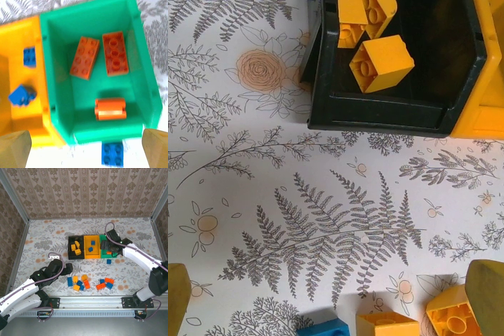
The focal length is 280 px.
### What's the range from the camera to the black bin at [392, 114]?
20.9 centimeters

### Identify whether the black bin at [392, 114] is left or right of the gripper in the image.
right

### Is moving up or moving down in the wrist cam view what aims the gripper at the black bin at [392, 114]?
up

